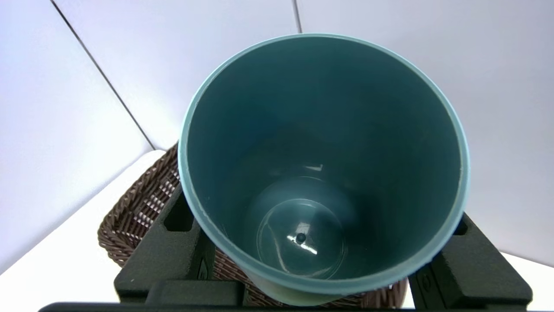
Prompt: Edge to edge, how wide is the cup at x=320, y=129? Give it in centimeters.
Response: 7.2 centimeters

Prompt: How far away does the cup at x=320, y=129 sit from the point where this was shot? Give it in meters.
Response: Depth: 0.127 meters.

